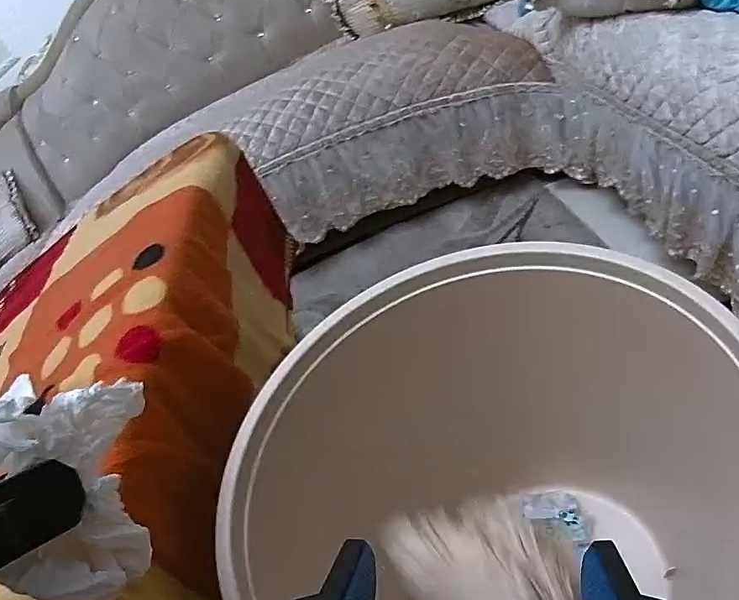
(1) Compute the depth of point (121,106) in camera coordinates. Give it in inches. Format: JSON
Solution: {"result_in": 58.3}
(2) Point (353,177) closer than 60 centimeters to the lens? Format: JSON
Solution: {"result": false}
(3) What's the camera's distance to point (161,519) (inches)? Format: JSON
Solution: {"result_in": 7.8}
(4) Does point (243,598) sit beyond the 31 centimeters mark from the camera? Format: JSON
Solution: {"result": false}
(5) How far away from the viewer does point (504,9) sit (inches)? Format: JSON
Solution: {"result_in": 48.1}
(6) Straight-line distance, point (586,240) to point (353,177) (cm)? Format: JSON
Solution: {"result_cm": 49.5}
